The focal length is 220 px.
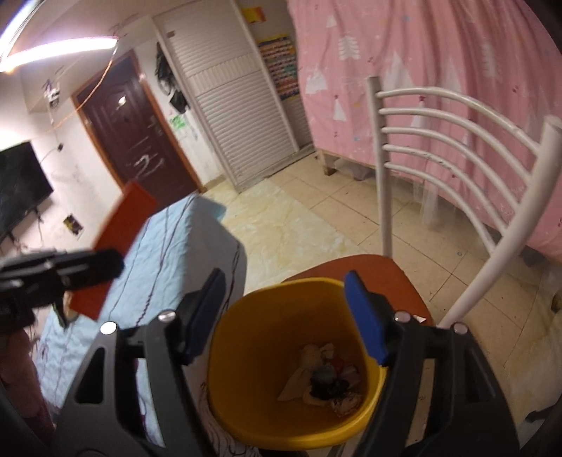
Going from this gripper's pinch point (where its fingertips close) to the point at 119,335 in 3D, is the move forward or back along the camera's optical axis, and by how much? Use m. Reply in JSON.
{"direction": "back", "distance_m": 0.070}

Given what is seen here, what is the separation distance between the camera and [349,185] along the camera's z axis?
61.18 inches

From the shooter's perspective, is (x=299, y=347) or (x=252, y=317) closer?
(x=252, y=317)

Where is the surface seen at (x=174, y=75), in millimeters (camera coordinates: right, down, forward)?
(-942, -1248, 1354)

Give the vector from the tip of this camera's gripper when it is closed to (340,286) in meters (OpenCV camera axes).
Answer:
(0.072, 0.048, 0.139)

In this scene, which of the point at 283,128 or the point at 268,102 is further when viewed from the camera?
the point at 283,128

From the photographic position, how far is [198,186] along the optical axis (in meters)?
2.45

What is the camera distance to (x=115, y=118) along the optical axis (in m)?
1.67

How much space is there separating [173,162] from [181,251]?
2.40 m

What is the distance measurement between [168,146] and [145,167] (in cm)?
37.2

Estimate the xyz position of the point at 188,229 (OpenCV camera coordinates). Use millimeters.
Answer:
(-144, 11, 301)

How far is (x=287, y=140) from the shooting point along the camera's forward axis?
207.9 centimetres

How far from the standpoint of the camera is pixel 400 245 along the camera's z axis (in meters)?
1.00

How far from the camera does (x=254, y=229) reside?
5.120 feet

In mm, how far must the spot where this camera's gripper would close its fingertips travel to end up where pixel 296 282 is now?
176

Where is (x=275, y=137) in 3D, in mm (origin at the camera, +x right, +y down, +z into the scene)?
(-94, -822, 2008)

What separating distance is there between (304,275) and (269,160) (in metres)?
1.70

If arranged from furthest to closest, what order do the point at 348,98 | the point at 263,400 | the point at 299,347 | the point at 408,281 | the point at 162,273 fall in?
1. the point at 348,98
2. the point at 408,281
3. the point at 299,347
4. the point at 263,400
5. the point at 162,273

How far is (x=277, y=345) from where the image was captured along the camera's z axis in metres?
0.36

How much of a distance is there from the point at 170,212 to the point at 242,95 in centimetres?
173.3

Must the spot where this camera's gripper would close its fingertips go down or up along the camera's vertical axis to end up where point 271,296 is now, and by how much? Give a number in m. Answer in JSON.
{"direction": "down", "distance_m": 0.075}

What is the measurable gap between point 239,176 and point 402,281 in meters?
1.83

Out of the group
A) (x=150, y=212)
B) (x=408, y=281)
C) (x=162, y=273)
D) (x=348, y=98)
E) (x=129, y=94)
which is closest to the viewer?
(x=150, y=212)

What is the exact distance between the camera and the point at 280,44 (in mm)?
1611

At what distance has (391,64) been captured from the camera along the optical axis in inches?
29.78

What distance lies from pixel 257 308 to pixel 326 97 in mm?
1341

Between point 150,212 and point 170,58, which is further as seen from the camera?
point 170,58
